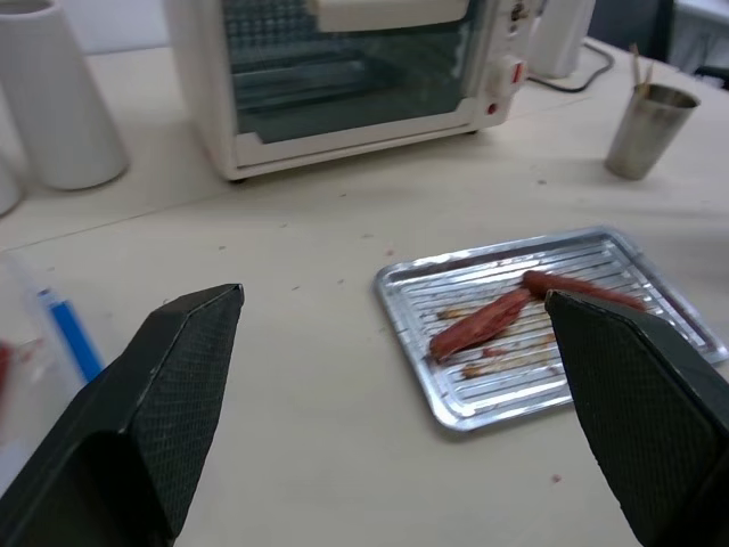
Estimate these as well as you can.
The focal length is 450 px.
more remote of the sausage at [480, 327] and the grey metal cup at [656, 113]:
The grey metal cup
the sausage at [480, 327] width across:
2.0 centimetres
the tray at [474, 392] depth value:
27.5 centimetres
